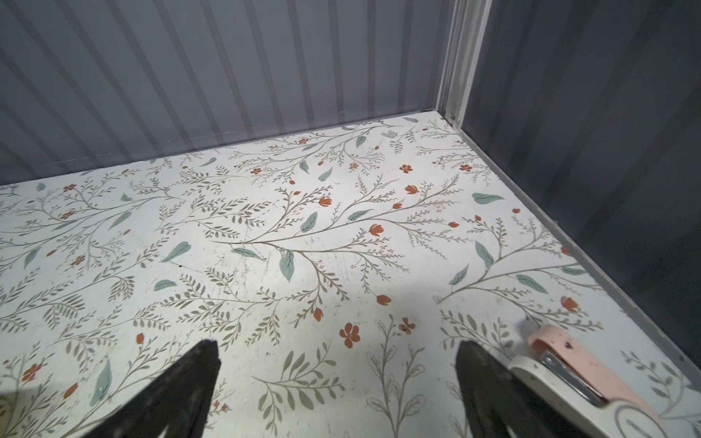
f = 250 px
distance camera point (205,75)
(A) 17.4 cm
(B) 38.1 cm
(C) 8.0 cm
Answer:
B
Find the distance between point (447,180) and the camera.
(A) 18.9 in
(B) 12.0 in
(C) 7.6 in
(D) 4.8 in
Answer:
B
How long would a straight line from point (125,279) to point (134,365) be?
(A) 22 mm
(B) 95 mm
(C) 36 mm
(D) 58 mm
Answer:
B
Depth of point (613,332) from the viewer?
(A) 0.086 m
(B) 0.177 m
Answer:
B
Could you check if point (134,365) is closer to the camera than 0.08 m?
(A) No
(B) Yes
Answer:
A
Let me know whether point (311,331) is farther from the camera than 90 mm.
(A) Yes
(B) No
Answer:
A
